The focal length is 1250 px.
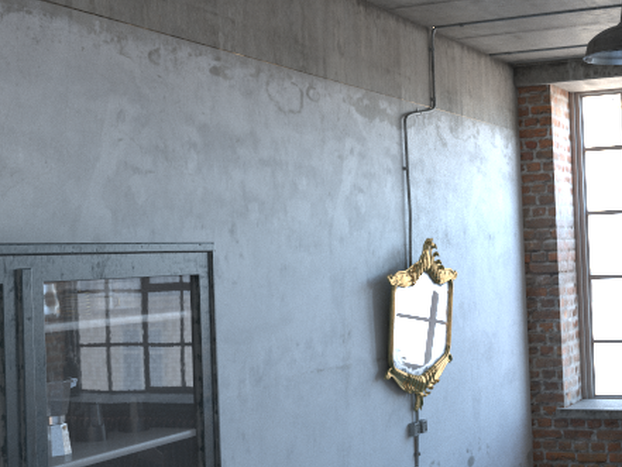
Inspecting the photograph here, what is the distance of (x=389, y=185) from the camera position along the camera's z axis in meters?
8.36

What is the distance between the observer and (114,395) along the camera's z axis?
175 inches

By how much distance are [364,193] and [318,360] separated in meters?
1.26

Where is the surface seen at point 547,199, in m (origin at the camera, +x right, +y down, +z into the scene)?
(2.11, -0.30, 11.09)

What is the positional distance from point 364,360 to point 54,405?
390cm

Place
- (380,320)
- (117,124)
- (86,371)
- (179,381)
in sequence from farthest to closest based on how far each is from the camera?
1. (380,320)
2. (117,124)
3. (179,381)
4. (86,371)

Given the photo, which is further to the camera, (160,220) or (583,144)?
(583,144)

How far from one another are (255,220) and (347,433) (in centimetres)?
167

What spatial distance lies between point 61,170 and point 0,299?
1.33 metres

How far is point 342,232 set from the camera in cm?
763

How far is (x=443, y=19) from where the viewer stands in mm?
8875

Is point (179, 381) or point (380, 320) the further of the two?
point (380, 320)

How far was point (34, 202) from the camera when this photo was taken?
196 inches

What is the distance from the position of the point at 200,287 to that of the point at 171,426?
22.1 inches

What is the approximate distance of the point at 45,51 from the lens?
200 inches

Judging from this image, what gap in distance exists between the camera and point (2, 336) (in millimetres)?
3896

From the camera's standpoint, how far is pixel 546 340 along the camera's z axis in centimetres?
1108

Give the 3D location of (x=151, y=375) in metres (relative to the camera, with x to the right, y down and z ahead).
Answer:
(-0.59, 0.53, 4.66)

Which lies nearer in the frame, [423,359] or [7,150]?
[7,150]

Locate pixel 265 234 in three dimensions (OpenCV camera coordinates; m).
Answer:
(-0.24, 0.01, 6.73)

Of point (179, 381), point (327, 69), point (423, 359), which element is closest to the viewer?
point (179, 381)

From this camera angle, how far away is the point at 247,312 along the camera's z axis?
6514 millimetres

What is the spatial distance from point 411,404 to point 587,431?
3.01 m
